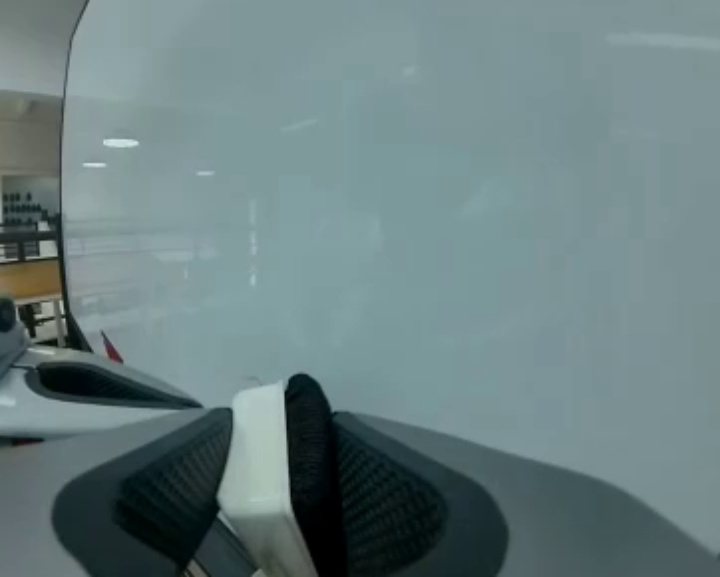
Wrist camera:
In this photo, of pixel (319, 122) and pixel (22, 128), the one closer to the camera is pixel (319, 122).
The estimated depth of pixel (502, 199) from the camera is eleven centimetres.
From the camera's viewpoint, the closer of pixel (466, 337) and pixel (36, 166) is pixel (466, 337).
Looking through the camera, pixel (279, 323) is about eighteen centimetres away.
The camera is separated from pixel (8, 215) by two hundred sixty-six centimetres.
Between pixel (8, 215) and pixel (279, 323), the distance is six hundred nine centimetres.
